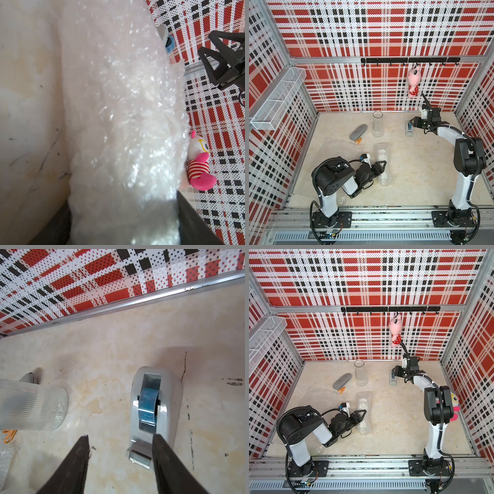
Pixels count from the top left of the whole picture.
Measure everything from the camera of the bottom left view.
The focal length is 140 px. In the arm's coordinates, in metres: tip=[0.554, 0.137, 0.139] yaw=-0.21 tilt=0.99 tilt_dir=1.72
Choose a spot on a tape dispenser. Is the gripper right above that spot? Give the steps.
Tape dispenser: pixel (154, 402)
Spot straight below the gripper: (160, 442)
Gap right in the image ~ 0.012 m, ignoring height (the point only appears left of the landing spot because of the viewpoint)
Gap up in the image ~ 0.041 m
Image right, in the arm's axes = (cos(yaw), sin(yaw)) = (cos(-0.21), sin(-0.21)) = (0.978, -0.208)
Image up, in the arm's axes = (-sin(yaw), cos(yaw)) = (0.208, 0.978)
Move = gap right * image right + gap up * image up = 0.012 * (0.978, -0.208) + 0.041 * (0.208, 0.978) = (0.020, 0.038) m
Goal = tip + move = (0.554, 0.137) + (0.020, 0.038) = (0.574, 0.175) m
Distance to move = sqrt(0.020**2 + 0.038**2) = 0.043 m
Lined up (within 0.02 m)? 0.043 >= 0.02, so no
